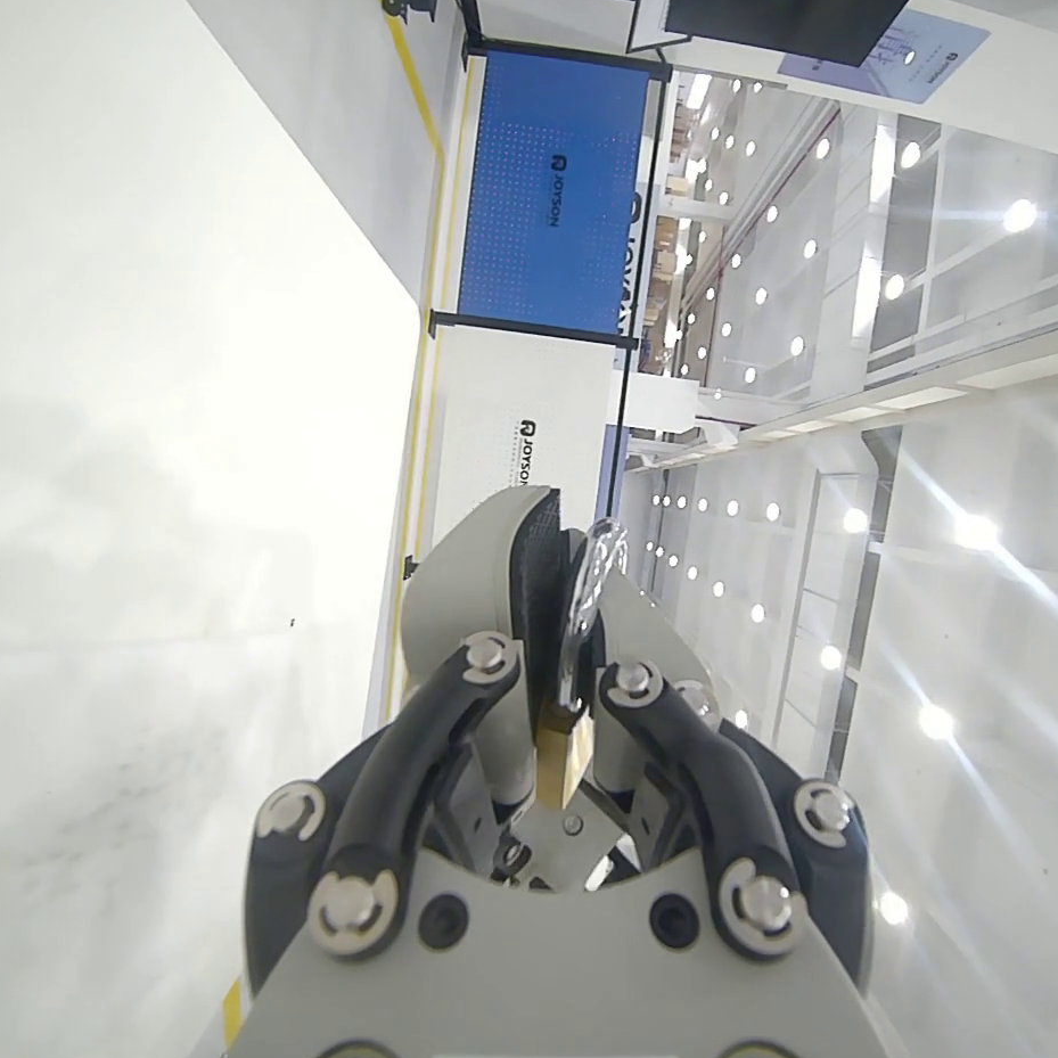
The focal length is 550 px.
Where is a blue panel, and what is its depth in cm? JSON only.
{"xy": [547, 203], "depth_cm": 299.0}
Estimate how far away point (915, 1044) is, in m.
5.92
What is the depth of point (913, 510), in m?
6.19
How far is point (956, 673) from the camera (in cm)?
587.7
